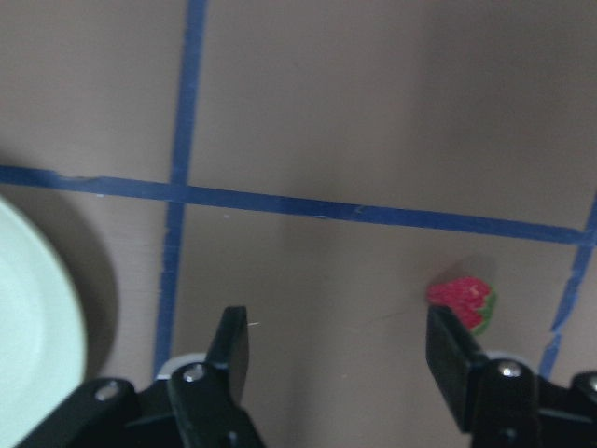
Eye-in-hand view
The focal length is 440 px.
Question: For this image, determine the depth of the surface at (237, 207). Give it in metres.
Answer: 0.237

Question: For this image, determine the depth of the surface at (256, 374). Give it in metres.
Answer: 0.263

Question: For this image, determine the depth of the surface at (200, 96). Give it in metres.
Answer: 0.222

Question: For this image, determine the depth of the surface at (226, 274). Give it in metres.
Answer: 0.246

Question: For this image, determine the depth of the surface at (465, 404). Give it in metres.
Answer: 0.117

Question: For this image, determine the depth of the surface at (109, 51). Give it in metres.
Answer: 0.215

